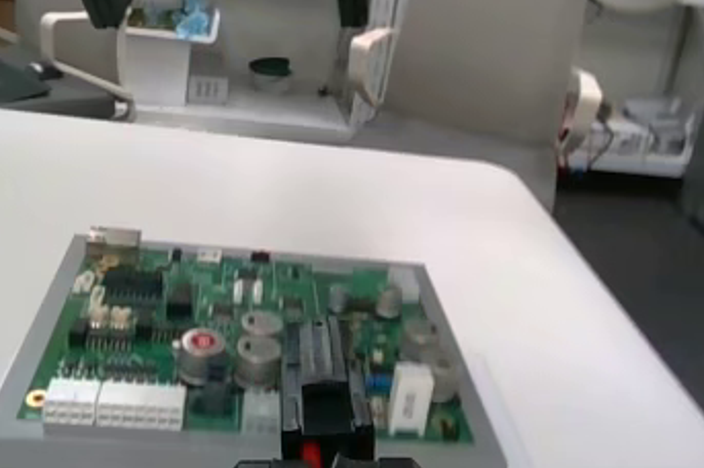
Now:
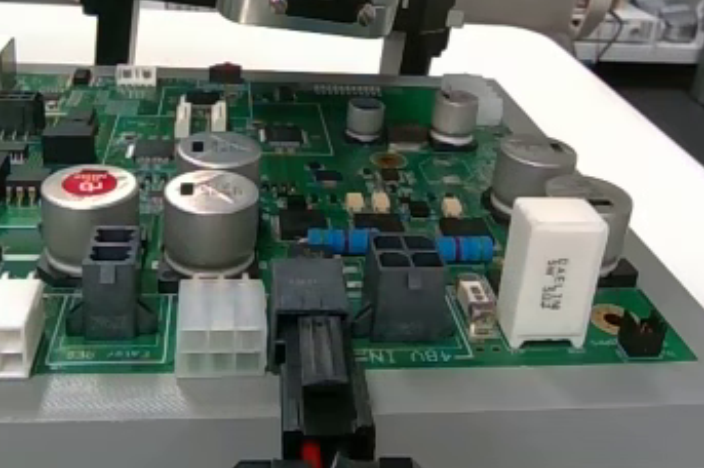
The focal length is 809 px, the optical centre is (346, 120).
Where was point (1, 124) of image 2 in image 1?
[140, 288]
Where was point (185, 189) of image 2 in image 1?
[246, 346]
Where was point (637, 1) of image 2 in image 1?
[629, 112]
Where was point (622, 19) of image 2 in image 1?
[613, 130]
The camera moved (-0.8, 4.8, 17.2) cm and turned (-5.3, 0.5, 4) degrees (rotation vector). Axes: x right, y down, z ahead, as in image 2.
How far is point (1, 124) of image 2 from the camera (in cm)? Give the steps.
In image 1: (140, 288)
Lens distortion: small
Without the rotation = (140, 288) rotated by (5.3, -0.5, -4) degrees = (145, 225)
Shift in x = 145 − 1 = 144 px
Pixels from centre = 145 − 346 = -201 px
Depth = (focal length × move right − pixels from centre × move ahead) / shift = (809 × (-0.8) − (-201) × 17.2) / 144 = (-647.2 − (-3457.2)) / 144 = 2810 / 144 = 19.5 cm
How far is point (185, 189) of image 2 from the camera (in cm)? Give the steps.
In image 1: (246, 346)
Lens distortion: small
Without the rotation = (246, 346) rotated by (5.3, -0.5, -4) degrees = (254, 274)
Shift in y = 274 − 189 = 85 px
Pixels from centre = 274 − 120 = 154 px
Depth = (focal length × move down − pixels from centre × move ahead) / shift = (809 × 4.8 − 154 × 17.2) / 85 = (3883.2 − 2648.8) / 85 = 1234.4 / 85 = 14.5 cm
